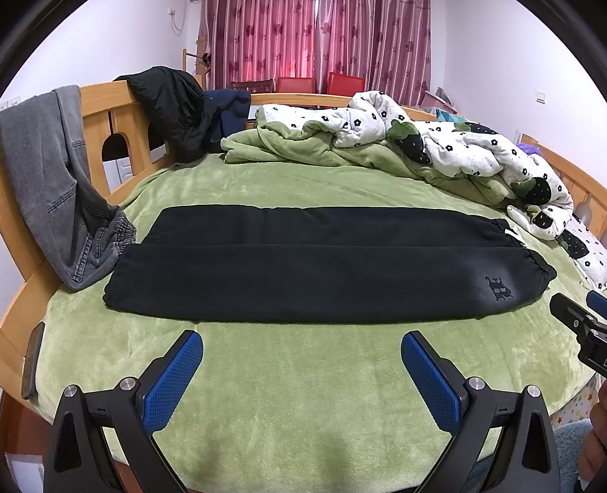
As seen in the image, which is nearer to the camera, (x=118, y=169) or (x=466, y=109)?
(x=118, y=169)

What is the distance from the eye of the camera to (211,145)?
93.0cm

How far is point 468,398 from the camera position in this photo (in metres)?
0.056

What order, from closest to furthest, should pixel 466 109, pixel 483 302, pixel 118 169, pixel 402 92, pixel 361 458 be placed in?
pixel 361 458 < pixel 483 302 < pixel 118 169 < pixel 466 109 < pixel 402 92

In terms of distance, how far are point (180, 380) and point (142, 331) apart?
0.804ft

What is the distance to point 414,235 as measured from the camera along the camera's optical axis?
0.462m

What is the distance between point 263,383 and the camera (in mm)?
225

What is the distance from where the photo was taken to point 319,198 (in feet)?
1.955

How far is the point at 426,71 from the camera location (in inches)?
82.70

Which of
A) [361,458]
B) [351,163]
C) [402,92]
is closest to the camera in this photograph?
[361,458]

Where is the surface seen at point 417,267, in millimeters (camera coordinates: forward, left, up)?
(336, -175, -31)

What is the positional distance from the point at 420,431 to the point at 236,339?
242mm

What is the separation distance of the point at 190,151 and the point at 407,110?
1.007m

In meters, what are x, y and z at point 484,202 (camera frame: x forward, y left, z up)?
(0.706, -0.687, 0.179)

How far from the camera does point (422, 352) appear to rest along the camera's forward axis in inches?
3.50

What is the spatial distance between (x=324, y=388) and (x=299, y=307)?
4.25 inches

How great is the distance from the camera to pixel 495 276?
0.335m

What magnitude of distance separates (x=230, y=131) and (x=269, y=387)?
1.037 metres

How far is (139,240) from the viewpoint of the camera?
429mm

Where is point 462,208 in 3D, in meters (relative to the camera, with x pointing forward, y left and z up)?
(0.636, -0.508, 0.128)

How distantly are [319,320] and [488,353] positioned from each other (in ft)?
0.858

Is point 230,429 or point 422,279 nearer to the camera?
point 230,429

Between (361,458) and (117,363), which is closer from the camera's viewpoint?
(361,458)
